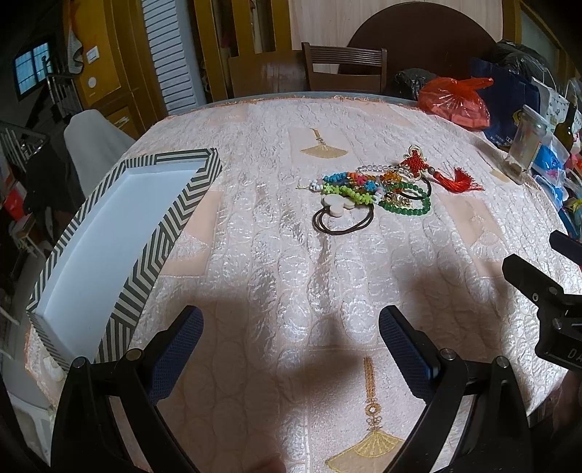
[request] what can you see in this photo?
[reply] a white tray with a striped rim, a pile of beaded bracelets and cords, a red plastic bag, a clear jar, a wooden chair and dark gripper fingers.
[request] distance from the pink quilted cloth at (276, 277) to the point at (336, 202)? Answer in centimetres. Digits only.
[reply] 10.9
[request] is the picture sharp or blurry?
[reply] mostly sharp
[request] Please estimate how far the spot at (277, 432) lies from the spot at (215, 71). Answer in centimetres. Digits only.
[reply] 126.0
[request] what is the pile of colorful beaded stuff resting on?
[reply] a pale quilted cloth on the table
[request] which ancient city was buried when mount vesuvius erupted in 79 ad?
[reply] pompeii was buried under ash, along with nearby herculaneum.
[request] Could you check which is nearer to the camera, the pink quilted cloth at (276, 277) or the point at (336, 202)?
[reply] pink quilted cloth
